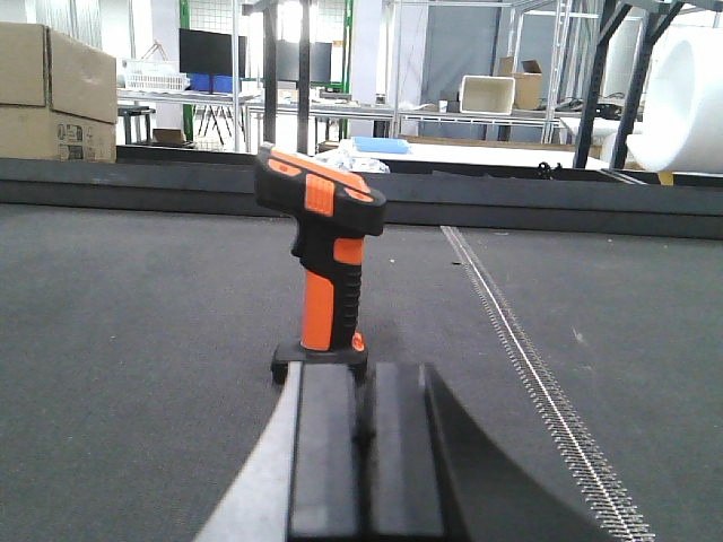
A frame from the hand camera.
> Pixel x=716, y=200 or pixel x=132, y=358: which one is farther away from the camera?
pixel x=716, y=200
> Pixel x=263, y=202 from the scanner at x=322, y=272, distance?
about 7.4 cm
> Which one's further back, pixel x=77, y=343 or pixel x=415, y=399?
pixel x=77, y=343
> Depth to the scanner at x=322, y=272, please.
about 44.1 cm
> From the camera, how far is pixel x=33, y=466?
about 34.5 cm
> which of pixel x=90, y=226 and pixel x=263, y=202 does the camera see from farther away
pixel x=90, y=226
